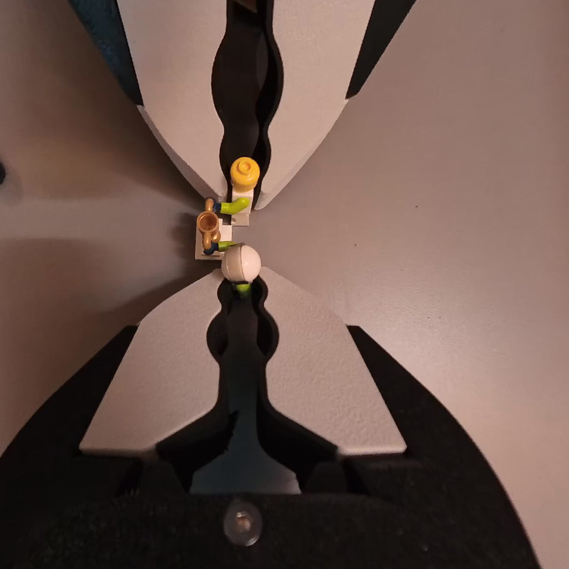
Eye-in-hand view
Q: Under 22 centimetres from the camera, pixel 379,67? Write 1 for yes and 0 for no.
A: 1
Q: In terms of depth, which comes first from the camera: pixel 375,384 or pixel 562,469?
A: Pixel 375,384
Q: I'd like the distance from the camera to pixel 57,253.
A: About 13.7 centimetres
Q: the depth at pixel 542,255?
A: About 16.9 centimetres
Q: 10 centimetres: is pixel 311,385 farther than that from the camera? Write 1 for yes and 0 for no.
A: 0
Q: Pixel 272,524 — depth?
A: About 4.8 centimetres
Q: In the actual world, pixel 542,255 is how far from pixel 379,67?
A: About 11.7 centimetres
